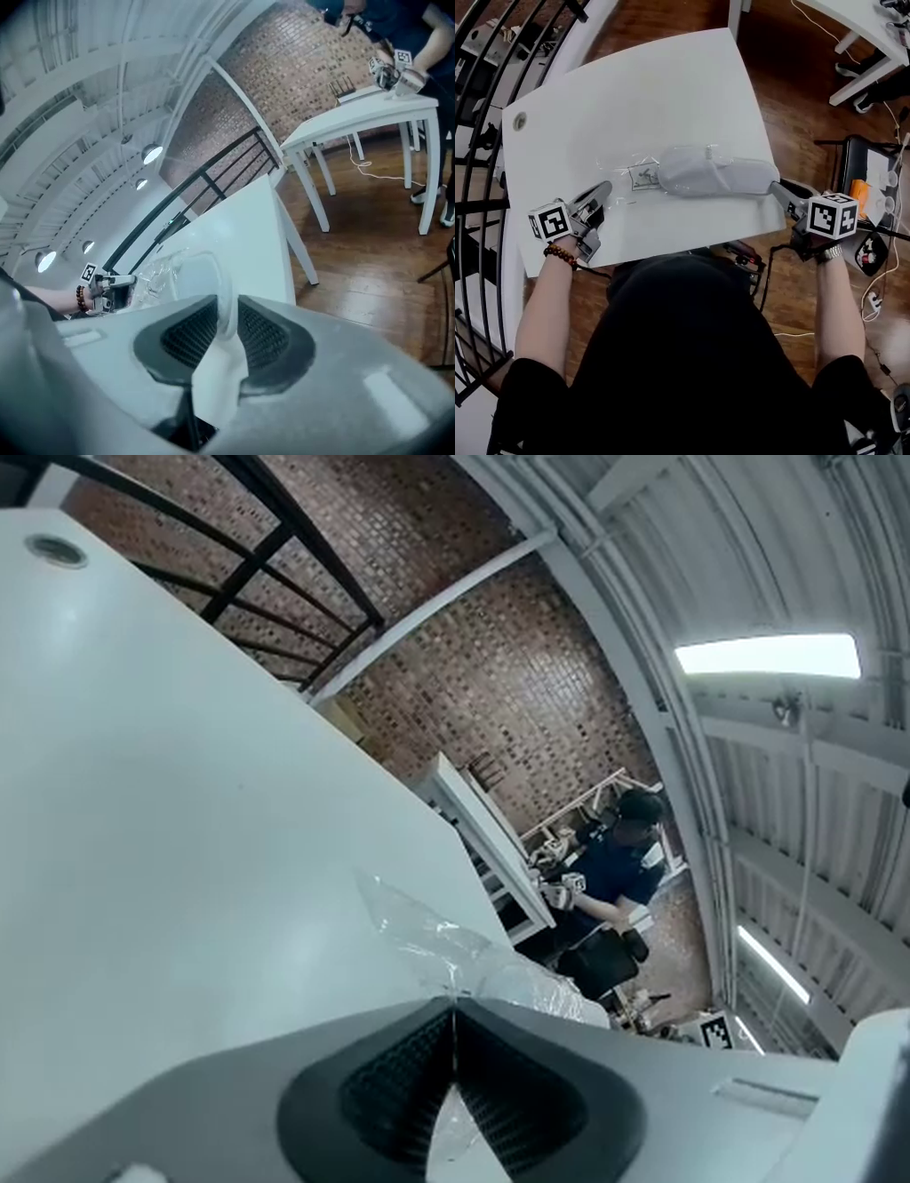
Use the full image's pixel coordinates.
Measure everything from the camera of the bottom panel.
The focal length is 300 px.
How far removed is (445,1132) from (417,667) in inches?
102.52

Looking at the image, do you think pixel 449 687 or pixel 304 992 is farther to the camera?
pixel 449 687

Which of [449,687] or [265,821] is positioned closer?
[265,821]

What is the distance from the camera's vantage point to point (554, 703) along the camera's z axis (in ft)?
8.102

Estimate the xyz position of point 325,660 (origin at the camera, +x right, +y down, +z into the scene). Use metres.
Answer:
(-0.947, -1.197, 2.032)

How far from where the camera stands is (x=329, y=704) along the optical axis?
6.857 ft

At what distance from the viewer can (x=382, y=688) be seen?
91.98 inches

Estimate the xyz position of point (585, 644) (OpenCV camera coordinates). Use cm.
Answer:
(109.9, -150.4, 228.8)

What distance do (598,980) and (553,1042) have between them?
2812 millimetres

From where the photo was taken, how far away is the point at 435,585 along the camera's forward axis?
2.072m

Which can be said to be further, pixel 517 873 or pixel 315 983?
pixel 517 873

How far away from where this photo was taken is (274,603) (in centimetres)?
196.7

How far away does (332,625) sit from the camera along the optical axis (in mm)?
2106

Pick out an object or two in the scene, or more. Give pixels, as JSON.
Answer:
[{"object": "crinkled film", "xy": [438, 950]}]

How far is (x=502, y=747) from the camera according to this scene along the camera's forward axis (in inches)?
101.73

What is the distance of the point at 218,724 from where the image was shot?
0.646ft

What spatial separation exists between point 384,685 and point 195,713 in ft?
7.865

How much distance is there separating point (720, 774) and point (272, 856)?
369.9 centimetres
